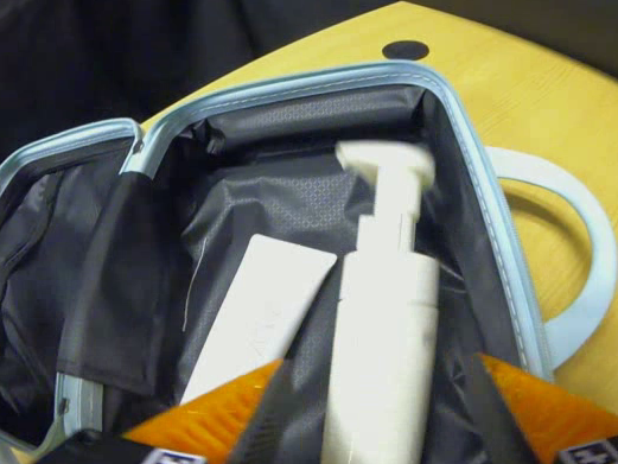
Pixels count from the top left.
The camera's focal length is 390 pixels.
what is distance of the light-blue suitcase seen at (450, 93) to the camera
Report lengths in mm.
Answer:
about 206mm
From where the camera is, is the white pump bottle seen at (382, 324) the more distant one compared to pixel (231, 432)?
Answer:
yes
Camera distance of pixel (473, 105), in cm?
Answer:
about 30.5cm
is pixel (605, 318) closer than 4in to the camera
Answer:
no
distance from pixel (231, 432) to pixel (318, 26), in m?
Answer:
about 0.671m
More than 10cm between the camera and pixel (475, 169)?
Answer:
yes
